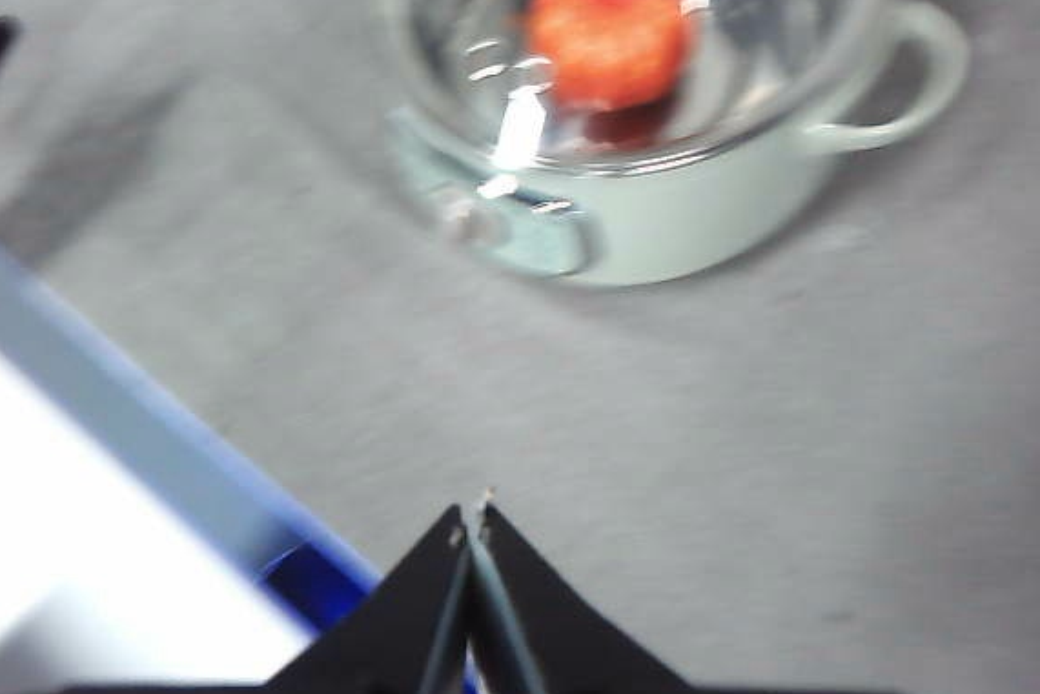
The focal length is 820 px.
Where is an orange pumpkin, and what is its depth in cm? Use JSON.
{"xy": [605, 19], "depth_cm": 39.6}
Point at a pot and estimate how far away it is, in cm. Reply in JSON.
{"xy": [658, 192], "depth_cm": 34.7}
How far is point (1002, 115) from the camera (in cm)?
45.1
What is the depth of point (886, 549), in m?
0.396
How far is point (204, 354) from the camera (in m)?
0.497
